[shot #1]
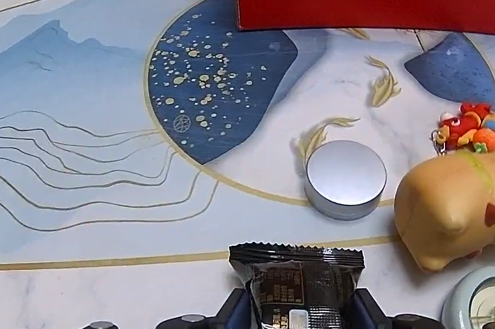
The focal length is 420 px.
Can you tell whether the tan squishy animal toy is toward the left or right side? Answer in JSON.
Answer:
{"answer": "right"}
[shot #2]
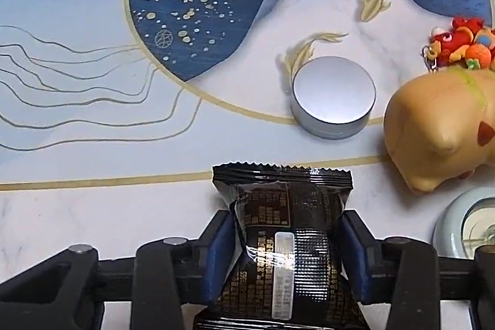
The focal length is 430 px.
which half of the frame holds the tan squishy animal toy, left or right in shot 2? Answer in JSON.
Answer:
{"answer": "right"}
